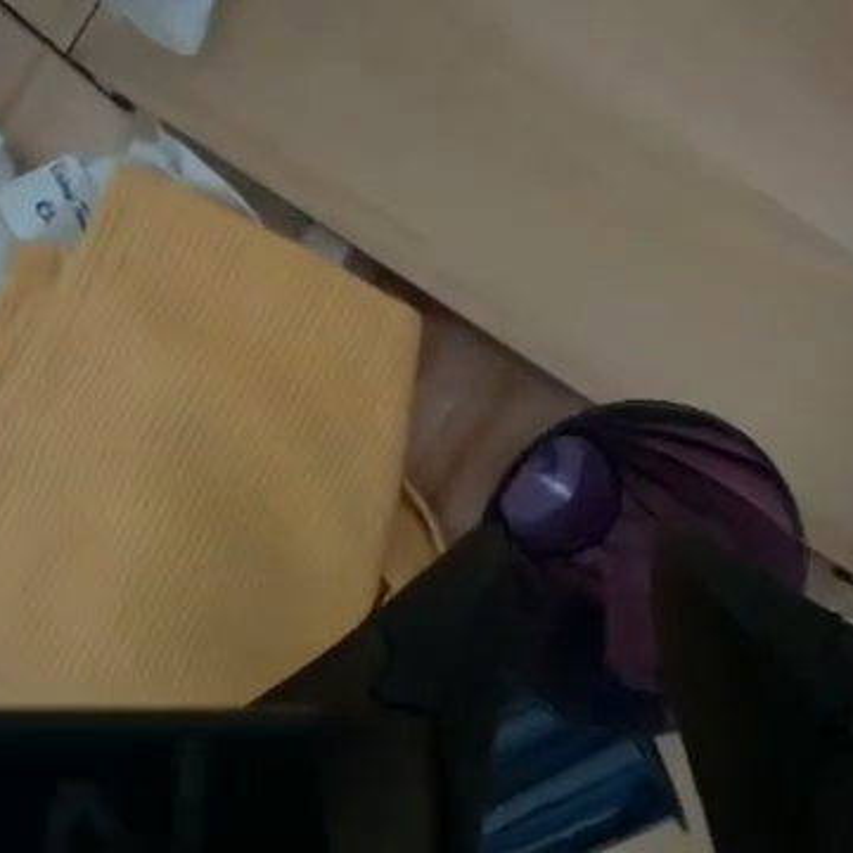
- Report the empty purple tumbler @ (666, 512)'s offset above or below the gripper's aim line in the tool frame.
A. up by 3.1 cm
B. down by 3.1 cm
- B
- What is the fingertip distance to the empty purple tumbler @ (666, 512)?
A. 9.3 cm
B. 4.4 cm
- A
